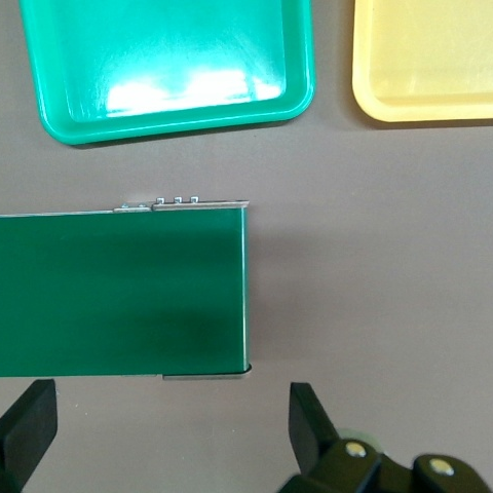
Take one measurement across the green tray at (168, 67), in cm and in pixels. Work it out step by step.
Real size ≈ 25.4 cm
Opposite edges: (32, 72), (314, 72)
Apparent size = 314 - 32 = 282 px
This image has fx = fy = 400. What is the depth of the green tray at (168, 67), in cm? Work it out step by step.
Depth = focal length · real size / apparent size = 400 · 25.4 / 282 = 36.0 cm
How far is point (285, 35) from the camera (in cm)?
36.5
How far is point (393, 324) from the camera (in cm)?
42.1
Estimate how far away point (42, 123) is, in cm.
36.5
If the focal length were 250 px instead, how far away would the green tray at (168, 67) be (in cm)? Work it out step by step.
Depth = focal length · real size / apparent size = 250 · 25.4 / 282 = 22.5 cm
